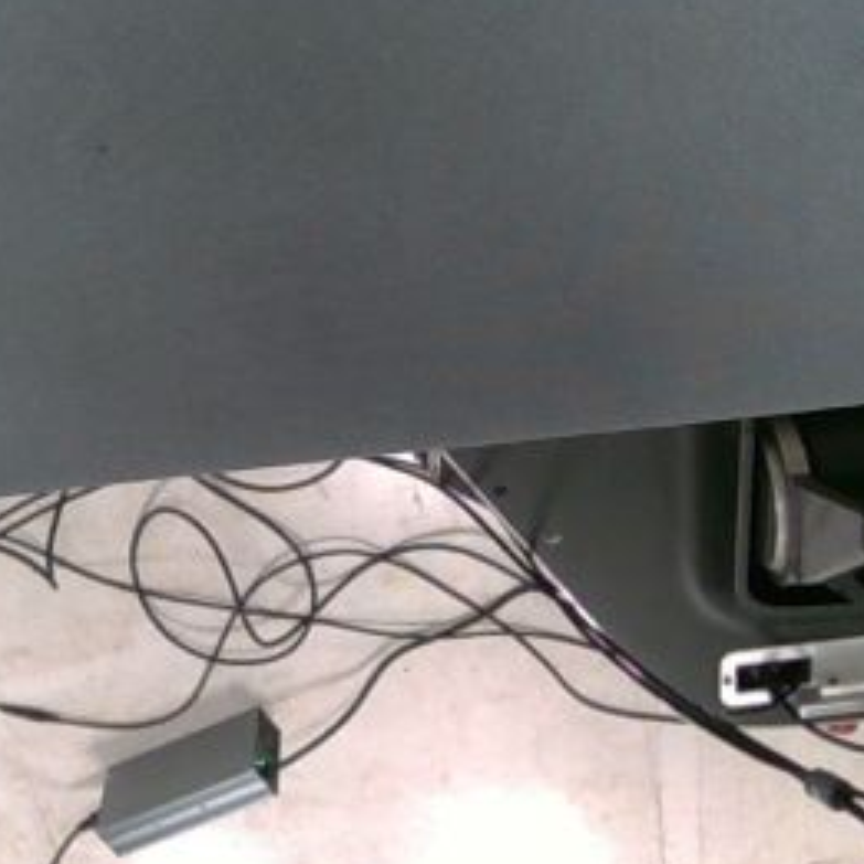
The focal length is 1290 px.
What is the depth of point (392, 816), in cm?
163.3
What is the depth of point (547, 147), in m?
0.206
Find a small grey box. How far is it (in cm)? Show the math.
Pixel: (213, 769)
Edge pixels: (98, 818), (279, 744)
Span in pixels = √((279 − 98)² + (818 − 744)²) = 196 px
Actual span ≈ 23.3 cm
Distance from the camera = focal length × actual span / span in pixels = 1290 × 23.3 / 196 = 153.4 cm
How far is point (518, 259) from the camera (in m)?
0.216
